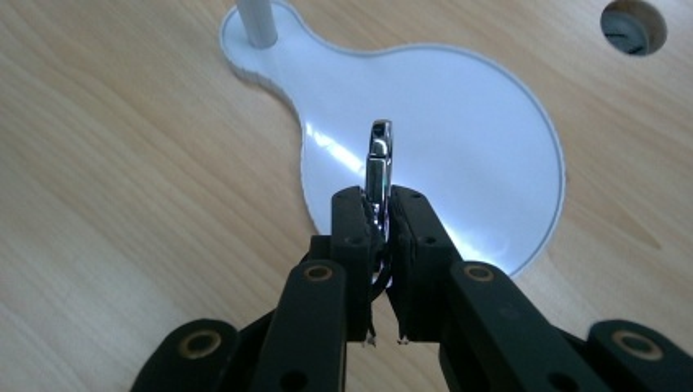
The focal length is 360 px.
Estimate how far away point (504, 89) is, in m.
0.238
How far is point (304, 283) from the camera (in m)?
0.068
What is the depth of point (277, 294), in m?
0.221
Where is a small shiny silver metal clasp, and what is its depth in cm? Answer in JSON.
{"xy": [378, 159], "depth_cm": 9.4}
